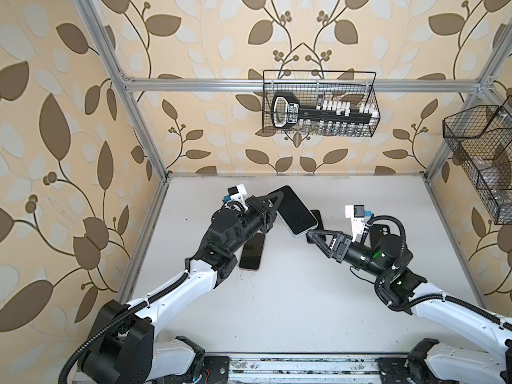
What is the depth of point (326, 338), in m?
0.81
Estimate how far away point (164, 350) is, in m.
0.56
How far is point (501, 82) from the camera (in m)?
0.87
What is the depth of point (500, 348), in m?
0.44
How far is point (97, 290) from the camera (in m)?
0.84
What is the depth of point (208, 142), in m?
1.14
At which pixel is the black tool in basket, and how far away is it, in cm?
(287, 112), 85.2 cm
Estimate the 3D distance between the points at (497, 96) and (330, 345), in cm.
91.9
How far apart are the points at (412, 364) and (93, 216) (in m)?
0.94
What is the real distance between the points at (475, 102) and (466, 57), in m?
0.17
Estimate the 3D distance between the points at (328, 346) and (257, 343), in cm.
20.5
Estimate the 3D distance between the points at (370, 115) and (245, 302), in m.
0.70
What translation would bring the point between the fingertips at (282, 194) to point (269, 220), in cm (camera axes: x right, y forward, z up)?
-3.4, -4.7, -6.7
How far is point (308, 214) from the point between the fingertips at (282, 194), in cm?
9.1
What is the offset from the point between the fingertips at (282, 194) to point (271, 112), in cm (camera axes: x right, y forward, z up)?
-3.3, 10.8, 25.5
